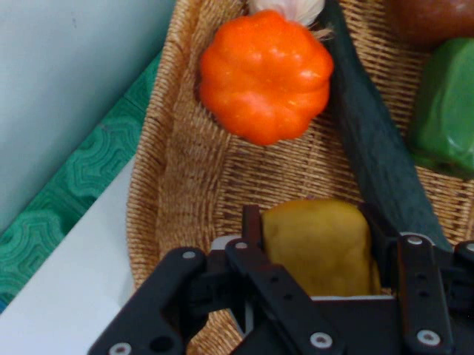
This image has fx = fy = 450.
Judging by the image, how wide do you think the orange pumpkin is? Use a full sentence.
Width-wise, the orange pumpkin comes in at 83 mm.
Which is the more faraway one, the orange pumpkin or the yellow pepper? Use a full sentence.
Of the orange pumpkin and the yellow pepper, the more distant from the viewpoint is the orange pumpkin.
